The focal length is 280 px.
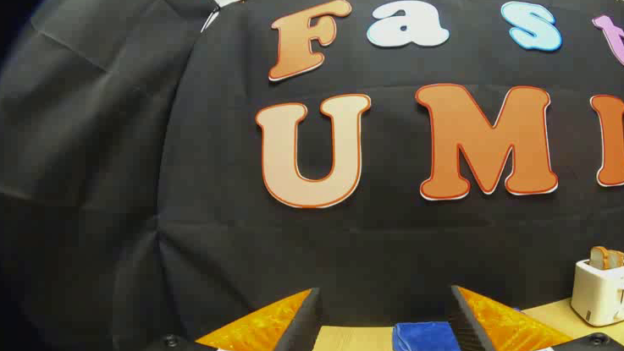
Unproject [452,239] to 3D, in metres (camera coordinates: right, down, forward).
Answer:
(0.309, 0.168, 0.532)

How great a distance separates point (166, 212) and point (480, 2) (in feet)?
4.081

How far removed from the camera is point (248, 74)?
2.658ft

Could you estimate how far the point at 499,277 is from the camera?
495 mm

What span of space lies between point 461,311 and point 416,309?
56.9cm

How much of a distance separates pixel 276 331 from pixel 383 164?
21.24 inches

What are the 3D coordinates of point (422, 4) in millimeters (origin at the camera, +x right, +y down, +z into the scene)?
(316, -653, 675)

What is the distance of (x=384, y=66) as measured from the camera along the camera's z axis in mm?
653

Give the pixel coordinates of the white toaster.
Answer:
[605, 291]

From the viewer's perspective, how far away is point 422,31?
64.7cm

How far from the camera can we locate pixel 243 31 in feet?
2.906

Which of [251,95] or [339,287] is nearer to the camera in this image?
[339,287]

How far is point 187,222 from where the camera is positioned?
27.69 inches

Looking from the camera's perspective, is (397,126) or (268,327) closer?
(268,327)

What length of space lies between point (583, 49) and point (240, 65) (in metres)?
1.119

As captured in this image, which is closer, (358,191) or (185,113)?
(358,191)

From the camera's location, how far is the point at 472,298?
0.343 ft

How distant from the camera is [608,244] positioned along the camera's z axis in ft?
1.186
